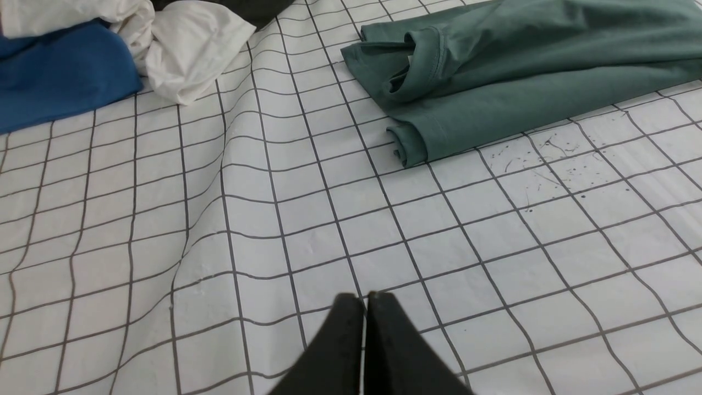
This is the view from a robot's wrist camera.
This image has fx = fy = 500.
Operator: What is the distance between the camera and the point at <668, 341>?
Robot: Around 32.0 cm.
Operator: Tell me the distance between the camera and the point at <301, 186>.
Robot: Around 45.6 cm.
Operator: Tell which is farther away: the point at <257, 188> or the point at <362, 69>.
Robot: The point at <362, 69>.
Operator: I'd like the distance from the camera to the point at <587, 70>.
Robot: Around 47.4 cm.
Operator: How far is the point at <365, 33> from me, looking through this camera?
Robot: Around 60.7 cm.
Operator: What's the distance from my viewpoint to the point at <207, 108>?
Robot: Around 56.0 cm.
